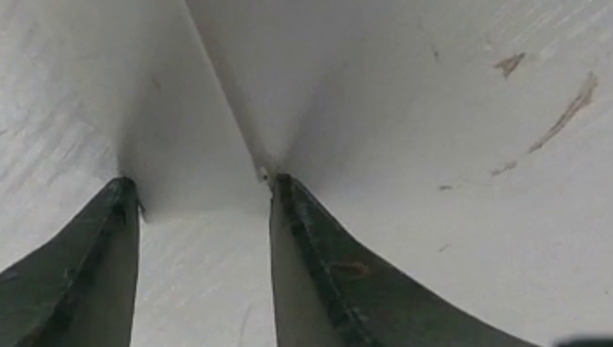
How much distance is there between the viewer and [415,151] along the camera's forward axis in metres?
0.15

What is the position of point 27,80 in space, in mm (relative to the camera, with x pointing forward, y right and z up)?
(129, -50, 16)

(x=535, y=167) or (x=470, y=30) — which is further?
(x=535, y=167)

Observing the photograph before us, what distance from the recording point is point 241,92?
13.4 centimetres

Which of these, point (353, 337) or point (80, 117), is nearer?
point (353, 337)

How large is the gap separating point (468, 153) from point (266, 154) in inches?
1.49

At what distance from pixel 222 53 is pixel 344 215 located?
0.05 metres

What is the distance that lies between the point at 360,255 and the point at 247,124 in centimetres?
4.4

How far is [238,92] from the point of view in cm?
13.4

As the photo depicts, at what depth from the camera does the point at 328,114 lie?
0.14 metres

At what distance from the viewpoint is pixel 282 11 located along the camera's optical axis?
0.12 meters

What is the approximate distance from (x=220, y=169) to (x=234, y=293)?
0.04m

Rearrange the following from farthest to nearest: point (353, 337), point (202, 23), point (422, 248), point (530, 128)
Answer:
point (422, 248) → point (530, 128) → point (202, 23) → point (353, 337)

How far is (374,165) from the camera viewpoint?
0.15 metres

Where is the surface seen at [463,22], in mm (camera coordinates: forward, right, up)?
(127, 25, 25)

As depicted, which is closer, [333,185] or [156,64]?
[156,64]

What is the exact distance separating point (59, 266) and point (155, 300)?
3.12 inches

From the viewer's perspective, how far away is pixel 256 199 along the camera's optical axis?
152 millimetres

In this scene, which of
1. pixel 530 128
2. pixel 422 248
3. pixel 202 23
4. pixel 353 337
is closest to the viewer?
pixel 353 337

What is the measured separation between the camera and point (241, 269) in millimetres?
166

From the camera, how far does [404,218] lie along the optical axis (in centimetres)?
15.8

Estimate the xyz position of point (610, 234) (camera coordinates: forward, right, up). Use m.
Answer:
(0.164, 0.060, -0.012)

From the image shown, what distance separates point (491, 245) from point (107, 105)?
0.08 m
